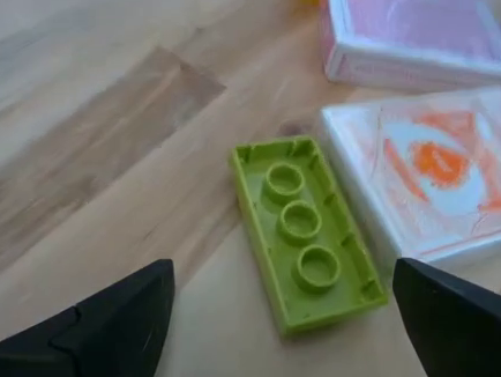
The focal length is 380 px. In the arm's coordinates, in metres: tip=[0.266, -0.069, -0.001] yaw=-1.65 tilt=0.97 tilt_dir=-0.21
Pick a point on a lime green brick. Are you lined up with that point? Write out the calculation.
Lime green brick: pixel (308, 231)
Where the gripper would land if lowered straight down: (290, 277)
Offset right in the picture ~ 0.007 m
Offset up in the picture ~ 0.017 m
Picture right, in the arm's axes = (cos(yaw), sin(yaw)) = (cos(-1.65), sin(-1.65)) = (-0.079, -0.997)
Picture up, in the arm's axes = (-sin(yaw), cos(yaw)) = (0.997, -0.079)
Move = offset right * picture right + offset up * picture up = 0.007 * (-0.079, -0.997) + 0.017 * (0.997, -0.079) = (0.016, -0.008) m
Target = tip + move = (0.266, -0.069) + (0.016, -0.008) = (0.282, -0.077) m
Distance to move = sqrt(0.016**2 + (-0.008)**2) = 0.018 m
Lined up (within 0.02 m)? 0.018 < 0.02, so yes
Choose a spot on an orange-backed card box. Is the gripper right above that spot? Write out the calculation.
Orange-backed card box: pixel (449, 174)
Where the gripper would land if lowered straight down: (290, 277)
Offset right in the picture ~ 0.056 m
Offset up in the picture ~ 0.039 m
Picture right, in the arm's axes = (cos(yaw), sin(yaw)) = (cos(-1.65), sin(-1.65)) = (-0.079, -0.997)
Picture up, in the arm's axes = (-sin(yaw), cos(yaw)) = (0.997, -0.079)
Move = offset right * picture right + offset up * picture up = 0.056 * (-0.079, -0.997) + 0.039 * (0.997, -0.079) = (0.034, -0.059) m
Target = tip + move = (0.266, -0.069) + (0.034, -0.059) = (0.300, -0.128) m
Distance to move = sqrt(0.034**2 + (-0.059)**2) = 0.068 m
Lined up (within 0.02 m)? 0.068 >= 0.02, so no
